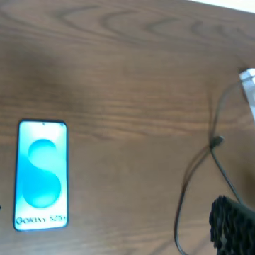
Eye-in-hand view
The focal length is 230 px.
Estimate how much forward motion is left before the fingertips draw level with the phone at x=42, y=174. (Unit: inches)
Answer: About 8.0 in.
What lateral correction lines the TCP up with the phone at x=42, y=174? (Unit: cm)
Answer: 8.8 cm to the left.
